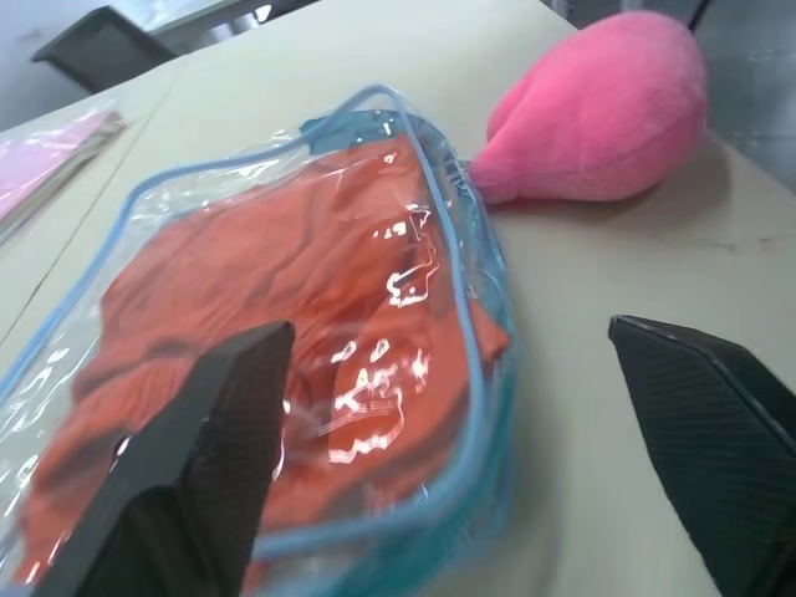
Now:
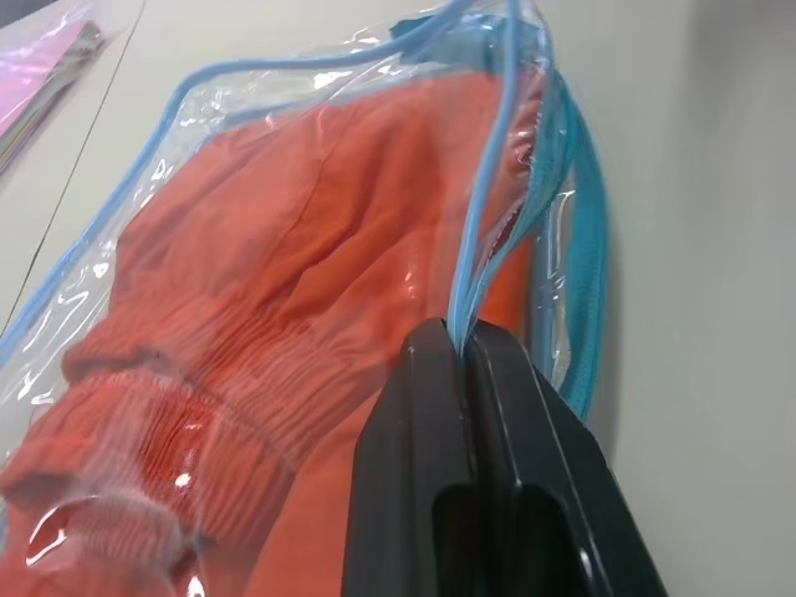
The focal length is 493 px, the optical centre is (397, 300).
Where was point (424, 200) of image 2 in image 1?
[335, 211]
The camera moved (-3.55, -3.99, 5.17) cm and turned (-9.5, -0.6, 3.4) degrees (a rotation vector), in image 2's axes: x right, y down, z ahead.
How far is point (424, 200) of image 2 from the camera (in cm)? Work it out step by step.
In image 1: (335, 211)
Lens distortion: small
Corrected for the turn = (335, 211) rotated by (9.5, 0.6, -3.4) degrees = (330, 127)
Shift in x = 330 - 424 = -94 px
Pixels from centre = 330 - 397 = -67 px
Depth = (focal length × move right - pixels from centre × move ahead) / shift = (493 × (-3.55) - (-67) × 5.17) / (-94) = (-1750.15 - (-346.39)) / (-94) = -1403.76 / (-94) = 14.9 cm
